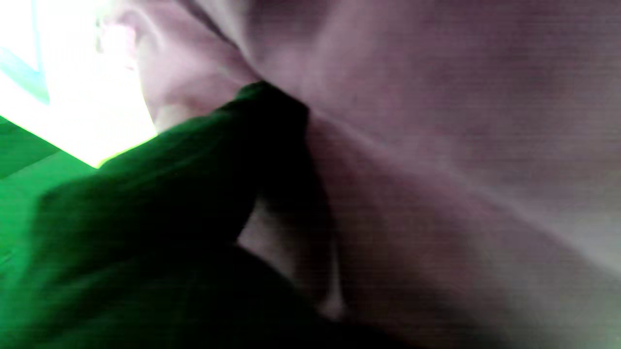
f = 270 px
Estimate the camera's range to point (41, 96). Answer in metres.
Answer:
Roughly 0.455 metres.
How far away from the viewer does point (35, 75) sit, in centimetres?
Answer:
Roughly 44.0 centimetres.
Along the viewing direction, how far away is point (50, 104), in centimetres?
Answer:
Roughly 46.5 centimetres.
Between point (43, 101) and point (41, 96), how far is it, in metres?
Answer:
Roughly 0.010 metres.
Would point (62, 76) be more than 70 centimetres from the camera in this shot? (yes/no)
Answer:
No.
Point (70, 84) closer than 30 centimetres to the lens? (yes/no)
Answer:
No.
